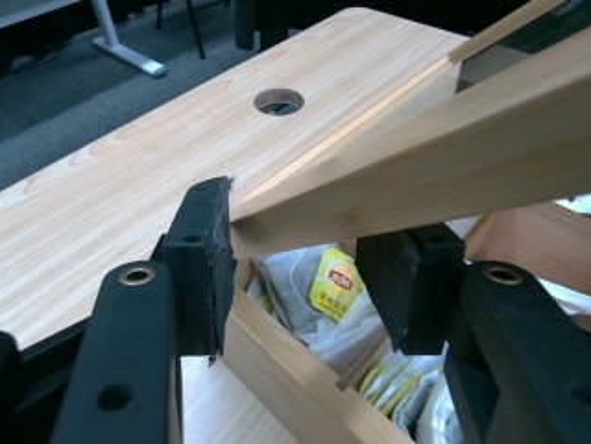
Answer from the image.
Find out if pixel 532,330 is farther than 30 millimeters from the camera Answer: yes
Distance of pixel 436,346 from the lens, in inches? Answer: 3.5 inches
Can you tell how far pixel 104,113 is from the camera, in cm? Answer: 149.3 centimeters
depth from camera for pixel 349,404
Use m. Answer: 0.138 meters
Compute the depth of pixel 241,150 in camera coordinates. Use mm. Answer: 345 millimeters
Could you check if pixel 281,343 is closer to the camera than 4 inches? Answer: no
